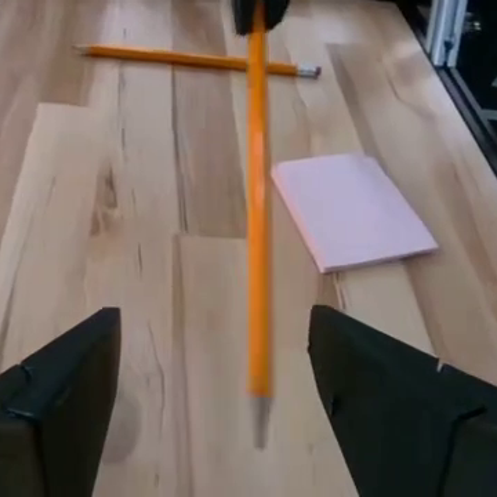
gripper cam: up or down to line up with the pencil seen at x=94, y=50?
up
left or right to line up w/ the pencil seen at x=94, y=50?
left
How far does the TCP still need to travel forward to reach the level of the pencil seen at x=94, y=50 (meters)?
~0.265 m
